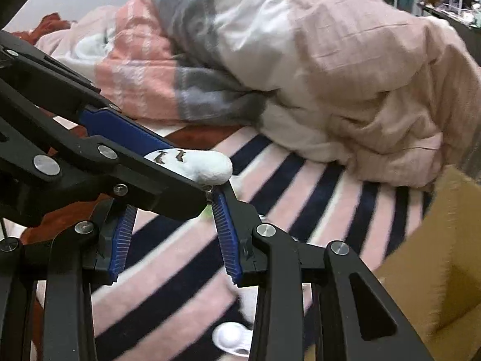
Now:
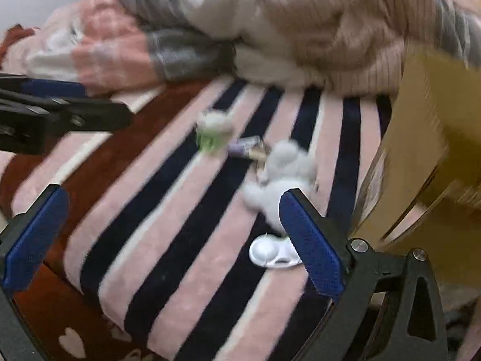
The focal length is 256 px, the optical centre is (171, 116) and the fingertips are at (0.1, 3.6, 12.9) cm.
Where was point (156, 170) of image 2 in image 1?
[152, 220]
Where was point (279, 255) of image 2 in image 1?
[241, 345]
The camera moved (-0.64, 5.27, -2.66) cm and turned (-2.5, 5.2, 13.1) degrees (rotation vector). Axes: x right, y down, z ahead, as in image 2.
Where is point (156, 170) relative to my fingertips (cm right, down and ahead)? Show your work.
Match in image 1: (152, 220)
Lens distortion: too large to triangulate
Estimated depth ≈ 31.8 cm
Right of the camera ≈ -1.8 cm
Down from the camera ≈ 6.9 cm
From the fingertips = (right, down, depth) - fingertips = (-1.8, 6.9, 31.8) - (0.1, 3.6, 12.9) = (-1.9, 3.3, 18.9) cm
Would the fingertips close on that exact spot? no
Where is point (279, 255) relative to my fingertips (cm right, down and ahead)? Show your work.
Match in image 1: (241, 345)
Lens distortion: too large to triangulate
Estimated depth ≈ 19.5 cm
Right of the camera ≈ 9.9 cm
Down from the camera ≈ 12.8 cm
From the fingertips = (right, down, depth) - fingertips = (9.9, 12.8, 19.5) - (0.1, 3.6, 12.9) = (9.8, 9.2, 6.6) cm
Would the fingertips close on that exact spot? no
